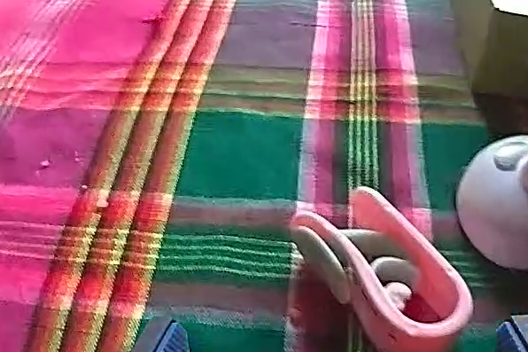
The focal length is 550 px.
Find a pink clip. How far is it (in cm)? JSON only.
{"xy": [376, 263], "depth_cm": 12.8}
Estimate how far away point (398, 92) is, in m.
0.192
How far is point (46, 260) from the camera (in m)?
0.136
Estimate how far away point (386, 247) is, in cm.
13.4
